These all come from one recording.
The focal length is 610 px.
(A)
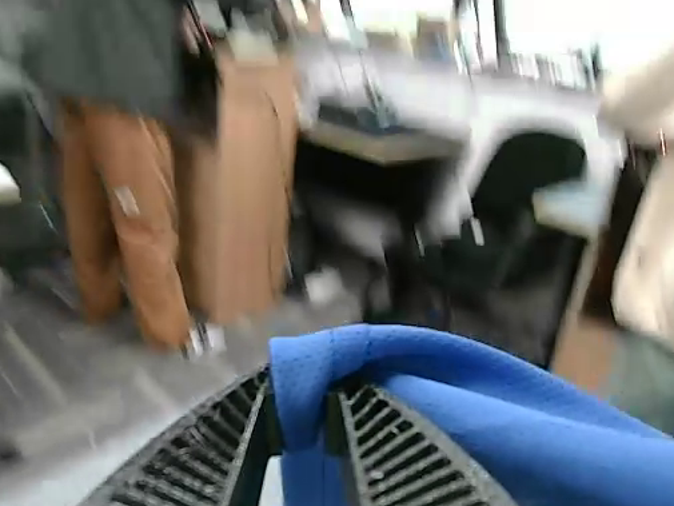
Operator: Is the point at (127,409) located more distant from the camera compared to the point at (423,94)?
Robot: No.
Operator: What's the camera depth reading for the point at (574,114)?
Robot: 5.9 feet.
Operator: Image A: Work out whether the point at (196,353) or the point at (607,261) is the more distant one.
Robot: The point at (196,353).
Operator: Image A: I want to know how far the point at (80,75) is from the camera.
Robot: 5.0 feet.
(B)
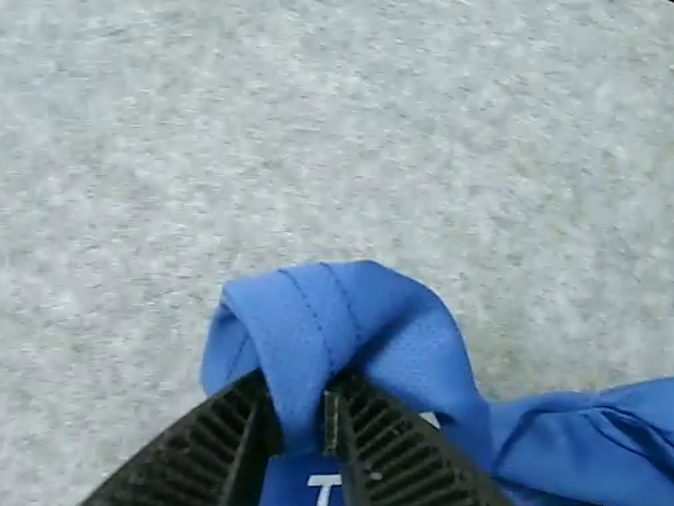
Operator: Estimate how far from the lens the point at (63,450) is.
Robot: 0.6 feet.
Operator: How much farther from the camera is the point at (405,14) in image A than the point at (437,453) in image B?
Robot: 6.8 feet.
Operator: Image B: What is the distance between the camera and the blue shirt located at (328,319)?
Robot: 0.4 feet.
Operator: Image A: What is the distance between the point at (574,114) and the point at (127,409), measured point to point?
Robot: 5.0 feet.
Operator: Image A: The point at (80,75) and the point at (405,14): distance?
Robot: 3.8 feet.
